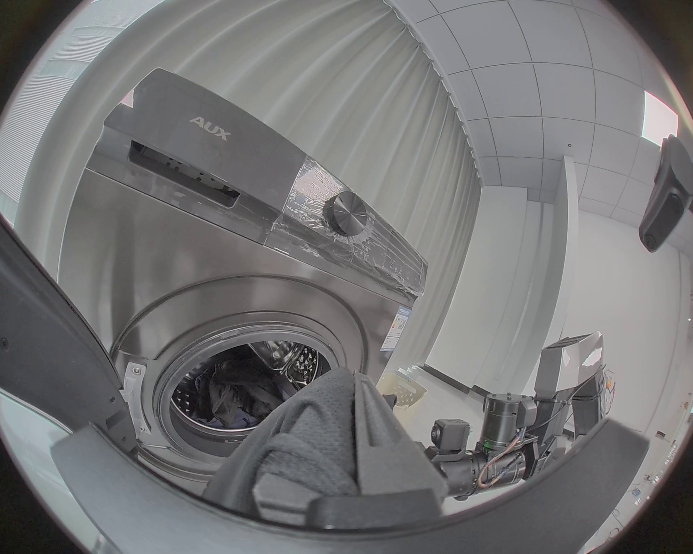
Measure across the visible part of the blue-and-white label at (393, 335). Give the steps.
Actual size ≈ 11.0 cm
Edge pixels: (386, 351), (406, 308)
Size in pixels = √((406 − 386)² + (351 − 308)²) = 47 px
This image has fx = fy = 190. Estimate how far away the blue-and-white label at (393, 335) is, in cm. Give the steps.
Distance = focal length × actual size / size in pixels = 190 × 11.0 / 47 = 44.5 cm
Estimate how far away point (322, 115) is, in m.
0.649
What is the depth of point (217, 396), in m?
0.341
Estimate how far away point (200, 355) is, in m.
0.173
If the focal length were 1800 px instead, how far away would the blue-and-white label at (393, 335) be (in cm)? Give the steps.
Distance = focal length × actual size / size in pixels = 1800 × 11.0 / 47 = 421.3 cm
